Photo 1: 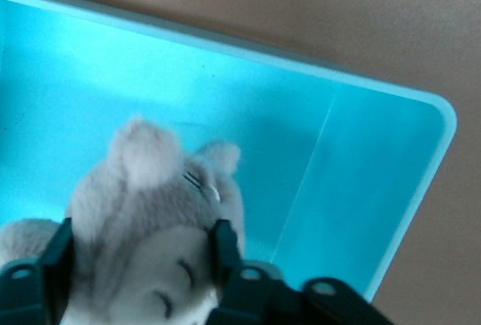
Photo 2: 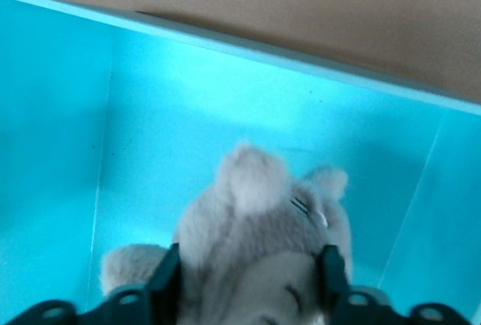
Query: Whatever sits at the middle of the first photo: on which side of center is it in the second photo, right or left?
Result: right
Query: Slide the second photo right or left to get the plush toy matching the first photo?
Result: left
